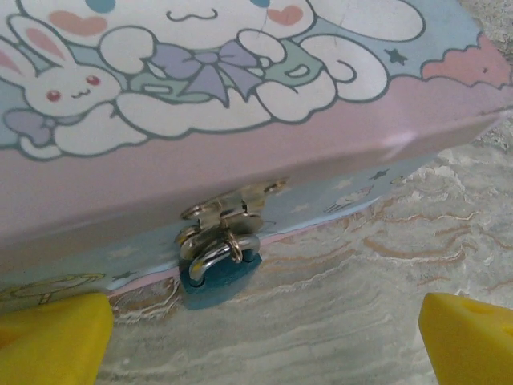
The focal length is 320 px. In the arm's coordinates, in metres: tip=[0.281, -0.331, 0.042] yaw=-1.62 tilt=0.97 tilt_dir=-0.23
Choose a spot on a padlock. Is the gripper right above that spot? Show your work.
Padlock: pixel (220, 281)
Spot straight below the gripper: (248, 320)
Gap right in the picture ≈ -0.014 m
Gap up in the picture ≈ 0.007 m
Picture right, in the arm's axes = (cos(yaw), sin(yaw)) = (cos(-1.62), sin(-1.62)) = (-0.049, -0.999)
Picture up, in the arm's axes = (-sin(yaw), cos(yaw)) = (0.999, -0.049)
Move = gap right × picture right + gap up × picture up = -0.014 × (-0.049, -0.999) + 0.007 × (0.999, -0.049) = (0.008, 0.014) m
Goal = tip + move = (0.281, -0.331) + (0.008, 0.014) = (0.289, -0.317) m
Length of the move = √(0.008² + 0.014²) = 0.016 m
Lined up (within 0.02 m)? 0.016 < 0.02, so yes
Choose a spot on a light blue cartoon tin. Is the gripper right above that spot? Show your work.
Light blue cartoon tin: pixel (240, 97)
Spot straight below the gripper: (248, 320)
Gap right in the picture ≈ -0.019 m
Gap up in the picture ≈ 0.031 m
Picture right, in the arm's axes = (cos(yaw), sin(yaw)) = (cos(-1.62), sin(-1.62)) = (-0.049, -0.999)
Picture up, in the arm's axes = (-sin(yaw), cos(yaw)) = (0.999, -0.049)
Move = gap right × picture right + gap up × picture up = -0.019 × (-0.049, -0.999) + 0.031 × (0.999, -0.049) = (0.032, 0.017) m
Goal = tip + move = (0.281, -0.331) + (0.032, 0.017) = (0.313, -0.314) m
Length of the move = √(0.032² + 0.017²) = 0.036 m
Lined up (within 0.02 m)? 0.036 ≥ 0.02, so no
